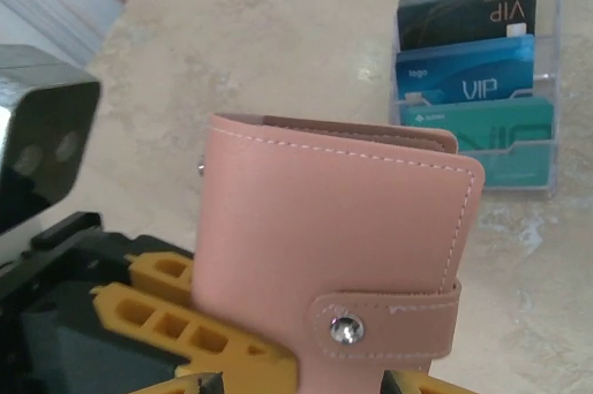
If we want the wallet @ (333, 228) and the dark grey VIP credit card @ (490, 9) less likely to touch, which way should the dark grey VIP credit card @ (490, 9) be nudged sideways in the picture, left or right?
Right
Rebuilding this photo as paper cutout layers, should the wallet @ (333, 228) be placed in front of the dark grey VIP credit card @ (490, 9)?
Yes
Using only one horizontal arrow key, which one, right or left, walks a crosshair from the dark grey VIP credit card @ (490, 9) onto the wallet @ (333, 228)?
Left
If the true camera distance of the wallet @ (333, 228) were mistakenly recorded as the distance of the dark grey VIP credit card @ (490, 9), would the recorded value for the dark grey VIP credit card @ (490, 9) be too low or too high?
Too low
